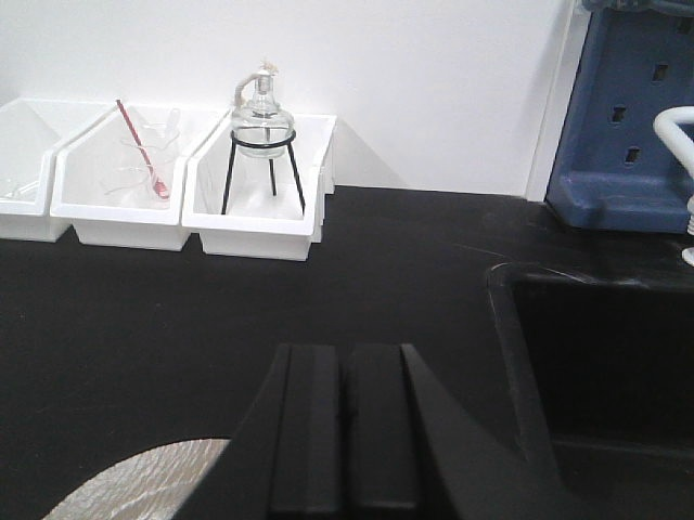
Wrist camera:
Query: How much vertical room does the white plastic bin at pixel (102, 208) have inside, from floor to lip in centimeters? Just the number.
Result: 10.3
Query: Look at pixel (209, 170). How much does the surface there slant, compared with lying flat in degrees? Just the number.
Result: 83
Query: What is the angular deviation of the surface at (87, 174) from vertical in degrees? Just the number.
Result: 12
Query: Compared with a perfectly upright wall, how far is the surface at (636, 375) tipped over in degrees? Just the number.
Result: 2
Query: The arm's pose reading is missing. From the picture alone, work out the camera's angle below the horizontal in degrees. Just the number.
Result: 35
